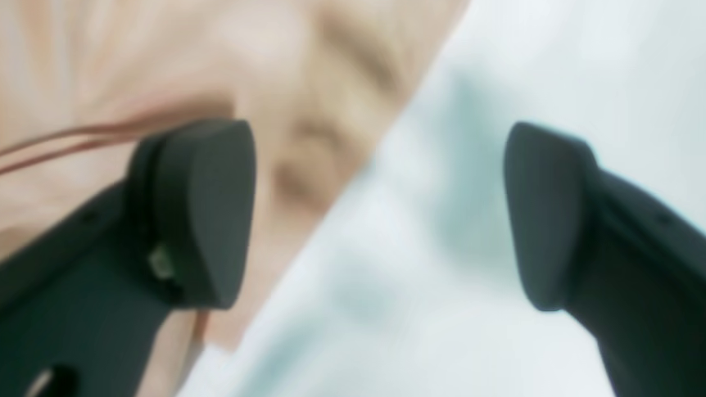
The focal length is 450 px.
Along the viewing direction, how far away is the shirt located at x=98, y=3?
about 19.1cm
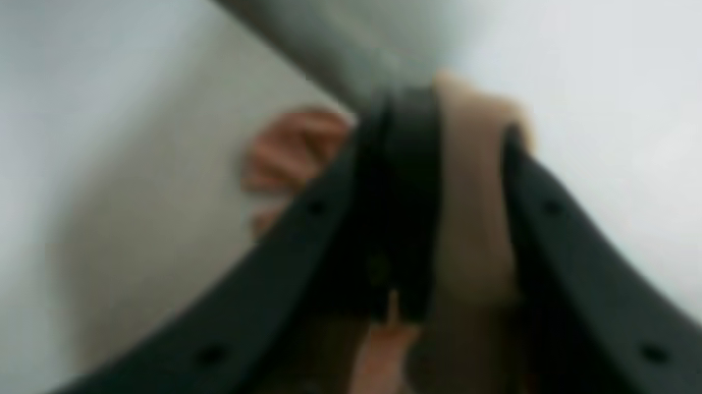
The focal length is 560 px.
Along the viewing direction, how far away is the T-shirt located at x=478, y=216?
about 9.4cm
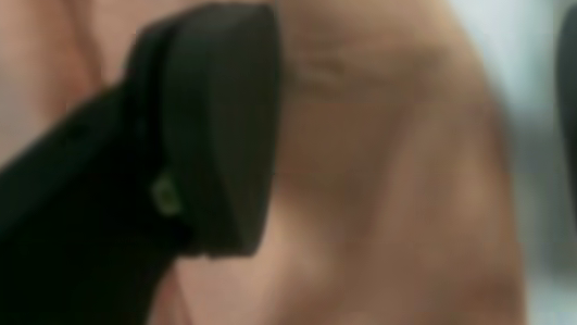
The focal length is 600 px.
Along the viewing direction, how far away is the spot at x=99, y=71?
about 17.0cm
